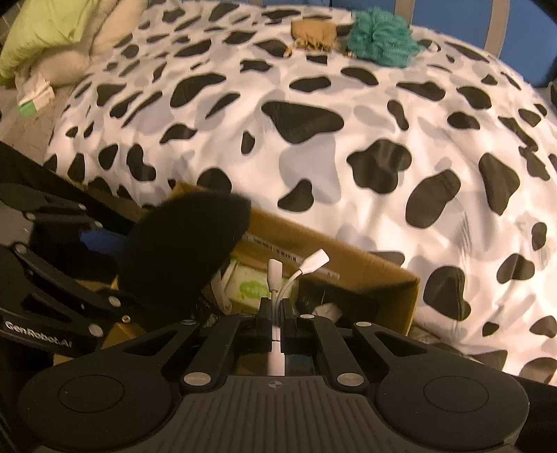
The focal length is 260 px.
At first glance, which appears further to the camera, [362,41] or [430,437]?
[362,41]

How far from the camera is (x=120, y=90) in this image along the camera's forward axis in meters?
0.41

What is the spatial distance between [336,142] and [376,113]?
8.0 centimetres

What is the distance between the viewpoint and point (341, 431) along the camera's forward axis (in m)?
0.04

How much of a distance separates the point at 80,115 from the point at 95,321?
0.58m

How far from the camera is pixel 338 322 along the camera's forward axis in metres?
0.28

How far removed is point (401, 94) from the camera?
299mm

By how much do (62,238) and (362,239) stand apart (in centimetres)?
26.5

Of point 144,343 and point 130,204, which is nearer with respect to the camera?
point 144,343

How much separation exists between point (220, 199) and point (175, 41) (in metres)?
0.61

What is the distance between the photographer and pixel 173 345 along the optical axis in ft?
0.24

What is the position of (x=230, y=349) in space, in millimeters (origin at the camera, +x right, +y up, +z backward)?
(-13, -32, -74)

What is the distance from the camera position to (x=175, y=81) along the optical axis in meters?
0.38

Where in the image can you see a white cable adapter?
(279,279)

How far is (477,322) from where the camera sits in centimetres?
22.1

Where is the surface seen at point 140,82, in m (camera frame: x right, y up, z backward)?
(-0.275, 0.327, -0.408)

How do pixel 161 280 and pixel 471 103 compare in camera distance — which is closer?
pixel 161 280

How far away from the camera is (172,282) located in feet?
0.57
